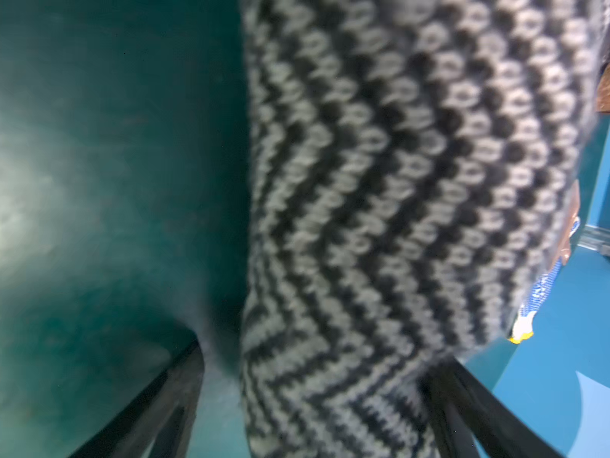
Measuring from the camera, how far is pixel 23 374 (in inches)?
2.74

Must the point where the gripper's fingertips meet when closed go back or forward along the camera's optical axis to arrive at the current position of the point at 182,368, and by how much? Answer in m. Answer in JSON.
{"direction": "back", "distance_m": 0.021}

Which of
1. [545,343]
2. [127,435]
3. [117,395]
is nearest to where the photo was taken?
[127,435]

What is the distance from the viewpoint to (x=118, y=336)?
0.08m

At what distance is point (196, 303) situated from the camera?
90mm

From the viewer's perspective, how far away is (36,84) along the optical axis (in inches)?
2.14

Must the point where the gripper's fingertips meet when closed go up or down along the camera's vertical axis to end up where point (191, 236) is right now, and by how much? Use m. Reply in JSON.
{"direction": "up", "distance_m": 0.045}

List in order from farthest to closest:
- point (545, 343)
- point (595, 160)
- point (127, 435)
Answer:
point (545, 343)
point (595, 160)
point (127, 435)

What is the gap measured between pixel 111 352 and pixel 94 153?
2.17 inches

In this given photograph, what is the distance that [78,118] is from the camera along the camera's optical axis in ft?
0.20

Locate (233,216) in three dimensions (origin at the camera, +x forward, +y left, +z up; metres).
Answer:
(0.088, 0.024, 0.004)

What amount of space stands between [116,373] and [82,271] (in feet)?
0.11

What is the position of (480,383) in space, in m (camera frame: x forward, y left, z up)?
(0.080, -0.054, -0.044)

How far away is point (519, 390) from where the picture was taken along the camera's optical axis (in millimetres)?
450

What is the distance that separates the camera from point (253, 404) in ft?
0.27

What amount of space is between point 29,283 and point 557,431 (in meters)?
0.64

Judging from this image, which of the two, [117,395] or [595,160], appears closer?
[117,395]

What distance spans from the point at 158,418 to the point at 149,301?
31mm

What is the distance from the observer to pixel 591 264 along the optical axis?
50.5cm

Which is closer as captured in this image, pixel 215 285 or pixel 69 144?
pixel 69 144

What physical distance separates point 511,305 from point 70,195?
11.7cm

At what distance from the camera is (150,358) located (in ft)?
0.29

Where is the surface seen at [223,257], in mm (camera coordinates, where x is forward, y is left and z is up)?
(91, 29, -9)

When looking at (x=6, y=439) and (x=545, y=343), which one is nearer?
(x=6, y=439)

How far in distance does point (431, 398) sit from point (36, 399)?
0.12 metres

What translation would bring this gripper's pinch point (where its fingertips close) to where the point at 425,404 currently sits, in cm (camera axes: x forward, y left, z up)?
(-0.8, -3.5, -0.8)

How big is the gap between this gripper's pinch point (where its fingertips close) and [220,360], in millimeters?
39
